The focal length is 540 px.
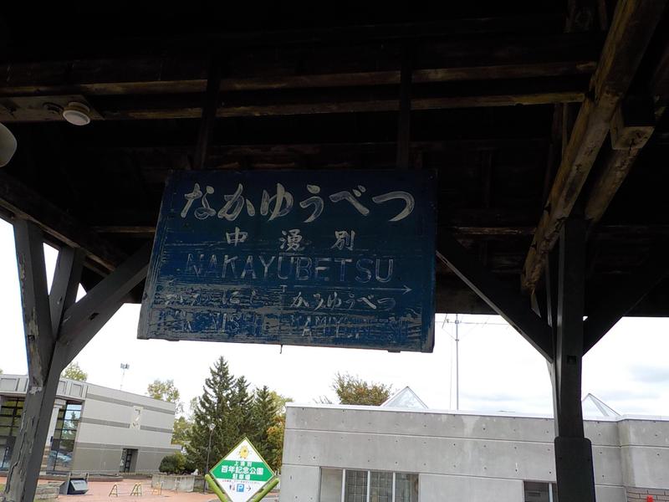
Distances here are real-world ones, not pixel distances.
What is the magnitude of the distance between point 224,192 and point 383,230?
2.89 feet

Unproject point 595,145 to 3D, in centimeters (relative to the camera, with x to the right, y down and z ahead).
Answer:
(127, -51, 264)

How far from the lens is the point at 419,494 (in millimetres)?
12672

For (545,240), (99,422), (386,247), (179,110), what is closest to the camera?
(386,247)

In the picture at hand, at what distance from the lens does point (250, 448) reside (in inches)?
394

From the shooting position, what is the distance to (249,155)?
4363mm

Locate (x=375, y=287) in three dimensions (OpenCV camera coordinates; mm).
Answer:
(186, 167, 2496)

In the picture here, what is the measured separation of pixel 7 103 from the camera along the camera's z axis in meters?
3.07

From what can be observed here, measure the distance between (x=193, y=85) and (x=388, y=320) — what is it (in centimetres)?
165

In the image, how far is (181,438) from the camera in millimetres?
65875

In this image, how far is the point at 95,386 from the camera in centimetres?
3334

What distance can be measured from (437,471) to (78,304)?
10.7 m

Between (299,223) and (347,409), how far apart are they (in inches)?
455

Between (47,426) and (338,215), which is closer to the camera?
(338,215)

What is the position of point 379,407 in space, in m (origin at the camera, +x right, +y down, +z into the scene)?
(1.11, 3.88, 13.45)

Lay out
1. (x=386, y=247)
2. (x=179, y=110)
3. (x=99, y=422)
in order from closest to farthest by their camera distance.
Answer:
1. (x=386, y=247)
2. (x=179, y=110)
3. (x=99, y=422)

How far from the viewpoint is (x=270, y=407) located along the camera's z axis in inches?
1748

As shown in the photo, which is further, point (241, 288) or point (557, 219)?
point (557, 219)

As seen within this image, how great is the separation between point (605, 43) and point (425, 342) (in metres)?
1.54

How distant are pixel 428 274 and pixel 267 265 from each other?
778mm

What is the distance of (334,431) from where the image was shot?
43.9ft

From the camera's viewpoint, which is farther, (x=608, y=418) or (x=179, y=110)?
(x=608, y=418)

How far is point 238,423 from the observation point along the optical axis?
4256 cm
